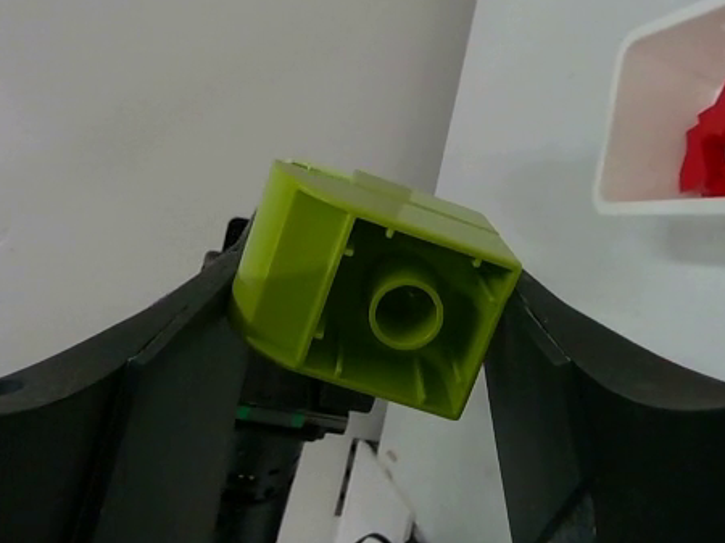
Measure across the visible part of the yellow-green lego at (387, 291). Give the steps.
Physical span ≈ 4.8 cm
Edge pixels: (247, 243), (495, 328)
Span in the image = √((495 − 247)² + (328 − 243)²) = 262 px
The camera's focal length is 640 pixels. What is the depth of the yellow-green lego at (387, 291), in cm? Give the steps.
Distance from the camera = focal length × physical span ÷ span in the image = 640 × 4.8 ÷ 262 = 11.7 cm
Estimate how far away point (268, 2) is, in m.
0.760
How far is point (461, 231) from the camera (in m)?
0.124
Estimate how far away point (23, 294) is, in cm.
66.4
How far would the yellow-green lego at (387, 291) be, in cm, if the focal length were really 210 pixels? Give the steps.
Distance from the camera = focal length × physical span ÷ span in the image = 210 × 4.8 ÷ 262 = 3.8 cm
